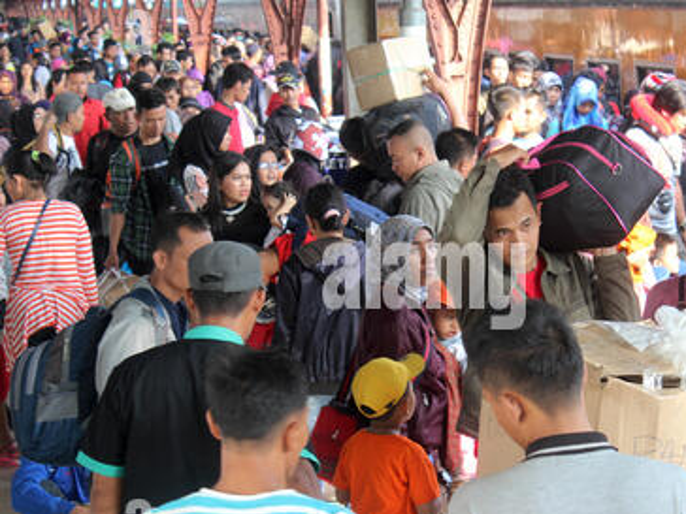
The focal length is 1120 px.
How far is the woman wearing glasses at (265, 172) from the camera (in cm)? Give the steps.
Endpoints: (260, 144), (260, 201)
True span ≈ 37.8 cm
Span in the image = 201 − 144 = 57 px
Depth = focal length × true span / span in the image = 1120 × 37.8 / 57 = 742.7 cm
